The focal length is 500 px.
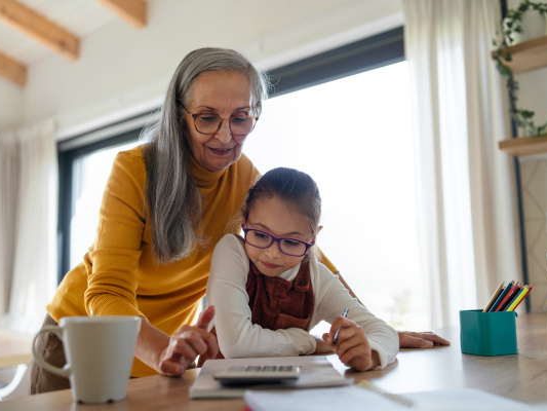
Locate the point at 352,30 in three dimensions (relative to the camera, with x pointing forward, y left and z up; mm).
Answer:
(2720, -428, 950)

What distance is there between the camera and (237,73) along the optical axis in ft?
3.89

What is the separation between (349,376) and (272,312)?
0.35 m

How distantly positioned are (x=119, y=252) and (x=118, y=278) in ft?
0.20

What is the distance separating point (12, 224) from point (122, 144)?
159cm

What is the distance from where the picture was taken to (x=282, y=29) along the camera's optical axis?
9.88 ft

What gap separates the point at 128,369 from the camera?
590 mm

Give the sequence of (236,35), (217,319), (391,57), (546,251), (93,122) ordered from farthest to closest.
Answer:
(93,122), (236,35), (391,57), (546,251), (217,319)

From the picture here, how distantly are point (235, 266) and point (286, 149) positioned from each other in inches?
88.4

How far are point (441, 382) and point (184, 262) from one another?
0.72m

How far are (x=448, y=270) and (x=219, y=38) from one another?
2125mm

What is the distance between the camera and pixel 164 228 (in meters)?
1.11

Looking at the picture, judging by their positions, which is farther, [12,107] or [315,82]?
[12,107]

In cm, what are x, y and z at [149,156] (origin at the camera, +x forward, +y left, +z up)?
(121, 30, 12)

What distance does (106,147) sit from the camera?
14.7 ft

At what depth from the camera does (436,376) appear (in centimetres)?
71

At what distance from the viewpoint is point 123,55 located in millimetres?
4054

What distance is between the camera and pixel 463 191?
2275 mm

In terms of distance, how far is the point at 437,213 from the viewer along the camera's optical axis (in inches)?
90.9

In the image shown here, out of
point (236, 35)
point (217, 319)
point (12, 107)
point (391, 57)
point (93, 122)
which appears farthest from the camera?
point (12, 107)

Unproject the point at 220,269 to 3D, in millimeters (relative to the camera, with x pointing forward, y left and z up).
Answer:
(1010, 108, -130)

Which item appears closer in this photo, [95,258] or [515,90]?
[95,258]
